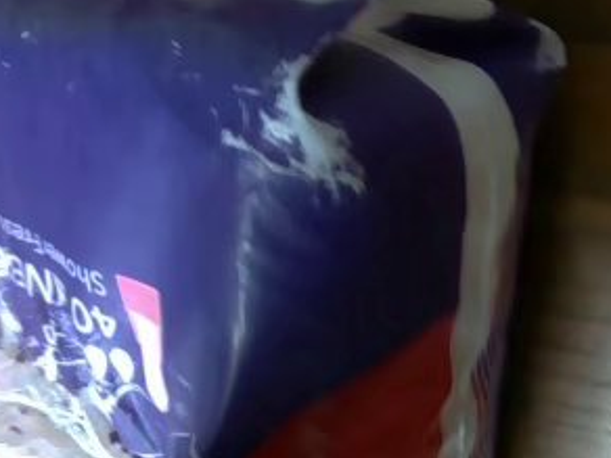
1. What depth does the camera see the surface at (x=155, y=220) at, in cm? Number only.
7
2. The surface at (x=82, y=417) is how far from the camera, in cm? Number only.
9
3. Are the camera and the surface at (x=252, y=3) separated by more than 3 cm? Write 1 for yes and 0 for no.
1
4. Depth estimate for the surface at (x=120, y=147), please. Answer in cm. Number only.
7
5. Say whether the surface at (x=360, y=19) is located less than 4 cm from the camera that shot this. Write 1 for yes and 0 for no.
0
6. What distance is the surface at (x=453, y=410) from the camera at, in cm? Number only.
7
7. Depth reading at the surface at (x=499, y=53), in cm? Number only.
8
